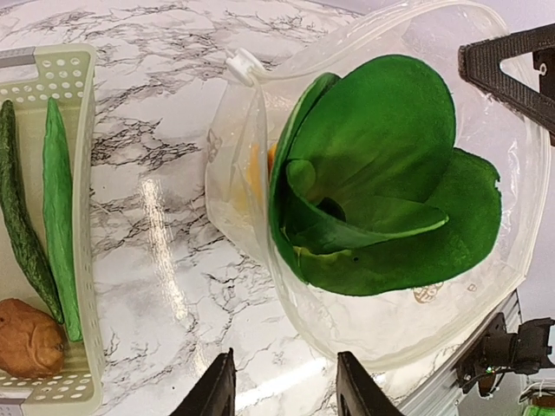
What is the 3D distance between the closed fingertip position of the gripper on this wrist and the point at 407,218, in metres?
0.080

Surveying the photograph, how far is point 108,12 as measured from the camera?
0.298 m

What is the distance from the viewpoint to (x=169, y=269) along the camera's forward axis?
0.841 feet

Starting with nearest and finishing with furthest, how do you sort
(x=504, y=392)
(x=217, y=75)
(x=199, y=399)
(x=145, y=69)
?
1. (x=199, y=399)
2. (x=145, y=69)
3. (x=217, y=75)
4. (x=504, y=392)

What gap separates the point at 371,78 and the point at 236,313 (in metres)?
0.239

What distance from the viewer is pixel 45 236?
20.8cm

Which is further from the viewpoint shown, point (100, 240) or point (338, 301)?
point (338, 301)

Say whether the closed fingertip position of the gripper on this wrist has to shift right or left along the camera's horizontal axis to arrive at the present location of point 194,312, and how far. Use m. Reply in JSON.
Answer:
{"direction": "left", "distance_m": 0.083}

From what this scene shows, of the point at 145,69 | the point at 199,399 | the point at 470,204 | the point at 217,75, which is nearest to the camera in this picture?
the point at 199,399

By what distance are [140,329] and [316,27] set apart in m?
0.539

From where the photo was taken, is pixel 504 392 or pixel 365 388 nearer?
pixel 365 388

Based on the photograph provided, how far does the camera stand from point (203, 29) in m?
0.354

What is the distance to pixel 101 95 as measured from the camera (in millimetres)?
270

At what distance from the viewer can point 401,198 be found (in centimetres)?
13.9

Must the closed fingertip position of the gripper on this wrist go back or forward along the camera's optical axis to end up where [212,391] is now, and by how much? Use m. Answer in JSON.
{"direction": "back", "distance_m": 0.026}

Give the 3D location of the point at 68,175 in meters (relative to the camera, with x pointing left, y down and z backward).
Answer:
(0.197, -0.035, -0.218)

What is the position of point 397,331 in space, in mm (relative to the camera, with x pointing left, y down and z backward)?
(-150, 154, -343)

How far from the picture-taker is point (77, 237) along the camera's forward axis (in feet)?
0.524

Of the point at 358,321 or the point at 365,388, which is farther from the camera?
the point at 358,321

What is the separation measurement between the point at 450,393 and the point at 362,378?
1.479 feet

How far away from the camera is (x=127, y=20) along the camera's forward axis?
308 millimetres

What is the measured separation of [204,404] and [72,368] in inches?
8.86

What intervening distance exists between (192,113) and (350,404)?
32.0 cm

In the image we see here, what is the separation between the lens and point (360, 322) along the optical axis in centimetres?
32.4

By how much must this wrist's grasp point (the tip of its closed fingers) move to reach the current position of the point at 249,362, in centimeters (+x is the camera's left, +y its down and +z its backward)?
(3.4, 9.3, -16.8)

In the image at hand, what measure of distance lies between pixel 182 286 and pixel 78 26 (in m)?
0.372

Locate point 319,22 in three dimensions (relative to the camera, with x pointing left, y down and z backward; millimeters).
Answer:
(-69, -363, -473)
